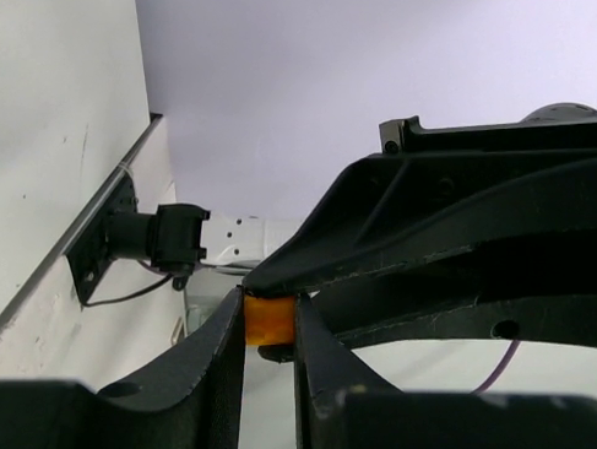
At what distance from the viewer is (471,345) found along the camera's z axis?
1.02 m

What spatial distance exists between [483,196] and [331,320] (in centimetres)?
5.9

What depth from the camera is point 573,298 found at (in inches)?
5.89

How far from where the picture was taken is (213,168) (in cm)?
89.6

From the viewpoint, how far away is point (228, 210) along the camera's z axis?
95.3cm

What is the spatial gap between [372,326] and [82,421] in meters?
0.12

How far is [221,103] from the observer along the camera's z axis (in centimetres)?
82.0

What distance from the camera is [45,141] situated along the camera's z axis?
0.47 meters

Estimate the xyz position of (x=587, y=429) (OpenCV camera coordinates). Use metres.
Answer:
(0.020, 0.014, 0.032)

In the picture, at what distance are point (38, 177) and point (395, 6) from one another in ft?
1.80

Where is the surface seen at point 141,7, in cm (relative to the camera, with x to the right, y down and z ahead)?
(-23.9, -32.9, 73.1)

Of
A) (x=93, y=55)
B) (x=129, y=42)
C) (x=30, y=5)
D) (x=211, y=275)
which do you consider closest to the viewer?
(x=30, y=5)

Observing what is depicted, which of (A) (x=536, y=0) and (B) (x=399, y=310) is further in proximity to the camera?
(A) (x=536, y=0)

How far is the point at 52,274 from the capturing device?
0.49m

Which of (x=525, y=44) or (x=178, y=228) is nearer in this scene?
(x=178, y=228)

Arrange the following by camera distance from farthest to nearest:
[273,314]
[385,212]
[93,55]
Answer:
1. [93,55]
2. [385,212]
3. [273,314]

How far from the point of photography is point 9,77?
41.0cm

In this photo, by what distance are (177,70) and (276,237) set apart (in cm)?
38.6

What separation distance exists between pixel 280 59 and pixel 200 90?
0.14 meters

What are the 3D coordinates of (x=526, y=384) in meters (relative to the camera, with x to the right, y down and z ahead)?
(0.518, 0.364, 1.082)

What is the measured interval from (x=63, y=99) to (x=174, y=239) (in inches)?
7.75

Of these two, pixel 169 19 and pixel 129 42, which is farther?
pixel 169 19

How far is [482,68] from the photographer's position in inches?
30.23
